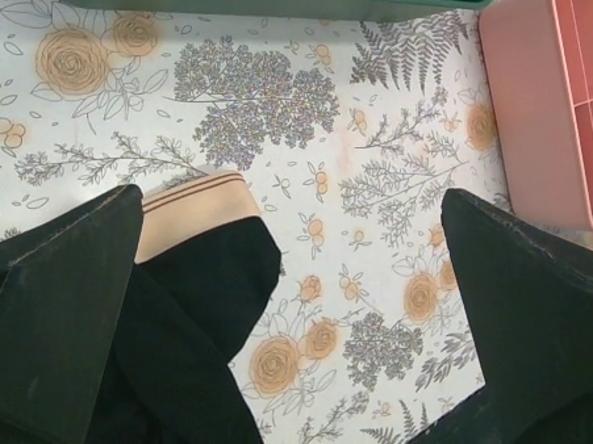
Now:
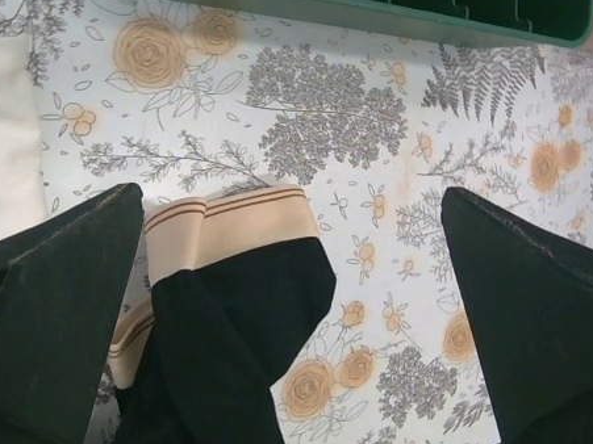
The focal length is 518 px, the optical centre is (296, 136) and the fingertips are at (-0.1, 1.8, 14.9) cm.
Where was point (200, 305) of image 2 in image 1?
[147, 294]
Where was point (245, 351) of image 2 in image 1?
[193, 330]
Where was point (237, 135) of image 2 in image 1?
[170, 131]
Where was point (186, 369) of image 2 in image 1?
[139, 355]
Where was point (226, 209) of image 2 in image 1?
[167, 201]
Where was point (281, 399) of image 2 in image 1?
[249, 378]
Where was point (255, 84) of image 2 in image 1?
[182, 80]
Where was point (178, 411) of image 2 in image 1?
[136, 395]
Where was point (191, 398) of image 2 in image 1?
[149, 382]
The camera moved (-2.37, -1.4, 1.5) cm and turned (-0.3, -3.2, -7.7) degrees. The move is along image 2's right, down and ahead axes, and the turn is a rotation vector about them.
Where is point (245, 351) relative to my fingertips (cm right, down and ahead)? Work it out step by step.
In image 1: (193, 330)
Lens distortion: small
Corrected for the turn = (193, 330) rotated by (0.3, 3.2, 7.7) degrees = (198, 311)
Shift in x = 198 - 245 = -47 px
Pixels from centre = 198 - 296 = -98 px
Depth = (focal length × move right - pixels from centre × move ahead) / shift = (518 × (-2.37) - (-98) × 1.5) / (-47) = (-1227.66 - (-147)) / (-47) = -1080.66 / (-47) = 23.0 cm
Right of the camera = (x - centre x) × depth / focal length = (245 - 296) × 23.0 / 518 = -2.3 cm
Down from the camera = (y - centre y) × depth / focal length = (351 - 136) × 23.0 / 518 = 9.5 cm
From the fingertips = (right, down, depth) - fingertips = (-2.3, 9.5, 23.0) - (-0.1, 1.8, 14.9) = (-2.2, 7.7, 8.1) cm
Between the fingers? no
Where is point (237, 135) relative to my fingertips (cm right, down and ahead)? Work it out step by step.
In image 1: (170, 131)
Lens distortion: small
Corrected for the turn = (170, 131) rotated by (0.3, 3.2, 7.7) degrees = (202, 114)
Shift in x = 202 - 237 = -35 px
Pixels from centre = 202 - 296 = -94 px
Depth = (focal length × move right - pixels from centre × move ahead) / shift = (518 × (-2.37) - (-94) × 1.5) / (-35) = (-1227.66 - (-141)) / (-35) = -1086.66 / (-35) = 31.0 cm
Right of the camera = (x - centre x) × depth / focal length = (237 - 296) × 31.0 / 518 = -3.5 cm
Down from the camera = (y - centre y) × depth / focal length = (135 - 136) × 31.0 / 518 = -0.1 cm
From the fingertips = (right, down, depth) - fingertips = (-3.5, -0.1, 31.0) - (-0.1, 1.8, 14.9) = (-3.4, -1.9, 16.1) cm
Between the fingers? no
